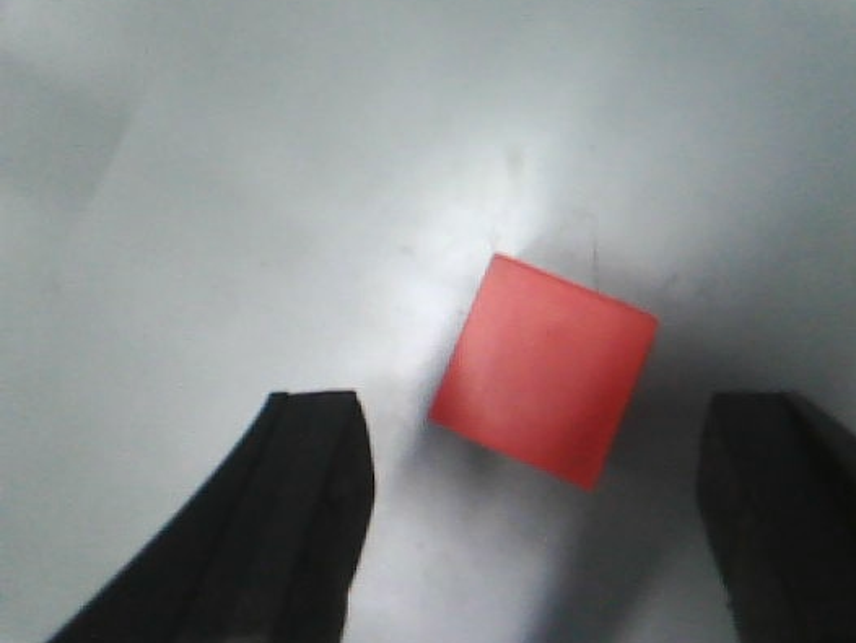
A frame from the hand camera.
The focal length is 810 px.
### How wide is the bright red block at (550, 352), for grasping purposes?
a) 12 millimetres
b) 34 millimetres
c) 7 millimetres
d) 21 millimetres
b) 34 millimetres

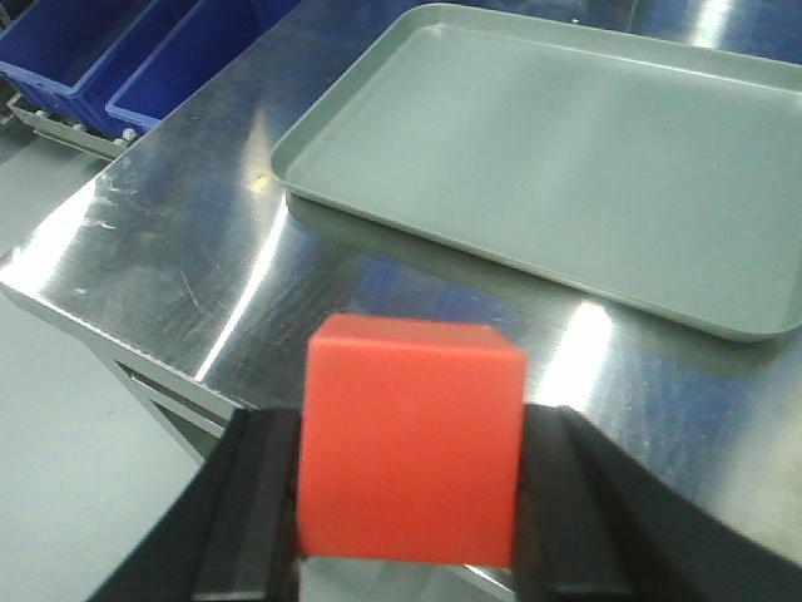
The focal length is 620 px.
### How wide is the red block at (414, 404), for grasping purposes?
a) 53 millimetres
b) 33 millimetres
b) 33 millimetres

